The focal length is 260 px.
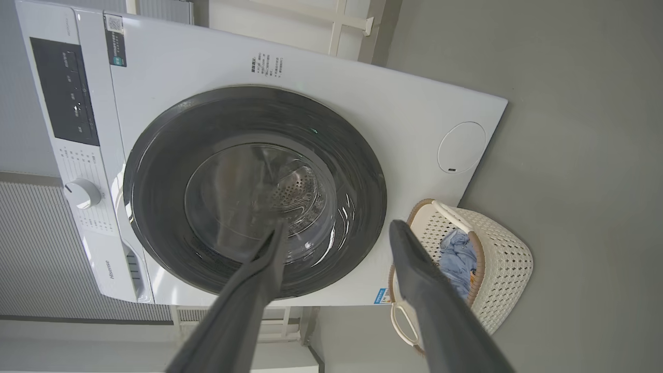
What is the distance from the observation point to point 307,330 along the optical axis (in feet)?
5.54

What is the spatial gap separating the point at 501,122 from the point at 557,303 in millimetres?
336

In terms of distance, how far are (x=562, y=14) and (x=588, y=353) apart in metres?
0.52

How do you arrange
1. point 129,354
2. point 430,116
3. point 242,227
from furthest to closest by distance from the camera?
point 129,354, point 242,227, point 430,116

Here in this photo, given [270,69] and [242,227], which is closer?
[270,69]

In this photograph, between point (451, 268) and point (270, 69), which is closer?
point (270, 69)

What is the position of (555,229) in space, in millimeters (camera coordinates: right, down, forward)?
(351, 70, 386)

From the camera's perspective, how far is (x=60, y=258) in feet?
5.09

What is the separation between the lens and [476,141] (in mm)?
499

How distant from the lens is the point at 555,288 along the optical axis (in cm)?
37.5

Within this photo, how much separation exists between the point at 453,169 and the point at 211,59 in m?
0.48

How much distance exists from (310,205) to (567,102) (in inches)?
18.99

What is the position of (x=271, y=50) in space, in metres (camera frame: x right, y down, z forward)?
(-0.085, -0.195, 0.370)

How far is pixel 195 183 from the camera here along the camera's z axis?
17.99 inches

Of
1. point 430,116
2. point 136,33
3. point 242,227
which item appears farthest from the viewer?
point 242,227

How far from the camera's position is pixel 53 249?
1504 millimetres

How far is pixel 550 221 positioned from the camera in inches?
15.55

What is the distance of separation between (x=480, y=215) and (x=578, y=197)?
15.2 centimetres

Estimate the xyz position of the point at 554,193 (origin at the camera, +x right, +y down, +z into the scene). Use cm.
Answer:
(35.5, 1.4, 39.3)

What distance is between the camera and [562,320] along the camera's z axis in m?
0.36

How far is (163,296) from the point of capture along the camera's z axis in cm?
56.7

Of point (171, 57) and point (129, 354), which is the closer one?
point (171, 57)

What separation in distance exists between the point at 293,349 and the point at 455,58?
1785 mm
